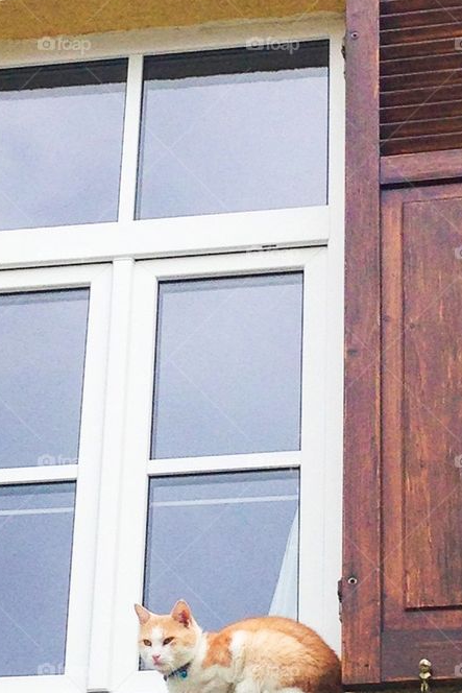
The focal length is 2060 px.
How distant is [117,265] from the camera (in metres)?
5.07

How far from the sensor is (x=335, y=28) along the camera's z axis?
5333 millimetres

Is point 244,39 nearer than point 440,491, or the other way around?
point 440,491

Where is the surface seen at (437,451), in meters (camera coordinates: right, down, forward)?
(0.44, 0.23, 4.43)

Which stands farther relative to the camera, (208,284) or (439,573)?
(208,284)

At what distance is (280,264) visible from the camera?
503 centimetres

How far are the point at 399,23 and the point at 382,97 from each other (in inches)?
8.1

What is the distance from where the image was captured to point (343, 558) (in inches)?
172

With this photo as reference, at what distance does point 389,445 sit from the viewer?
446cm

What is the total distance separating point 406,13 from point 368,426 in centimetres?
111

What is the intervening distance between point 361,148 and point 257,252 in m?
0.40

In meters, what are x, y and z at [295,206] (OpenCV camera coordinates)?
(0.16, -0.35, 5.15)

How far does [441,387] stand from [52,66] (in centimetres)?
157

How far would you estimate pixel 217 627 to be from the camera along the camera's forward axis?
15.3 feet

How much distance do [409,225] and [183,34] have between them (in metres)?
1.02

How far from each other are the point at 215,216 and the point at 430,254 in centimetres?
65

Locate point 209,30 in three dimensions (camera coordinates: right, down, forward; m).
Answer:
(-0.06, -0.82, 5.39)

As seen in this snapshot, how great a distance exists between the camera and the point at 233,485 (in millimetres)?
4775

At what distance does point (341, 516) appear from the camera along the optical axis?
4606 mm

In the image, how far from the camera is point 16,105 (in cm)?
548
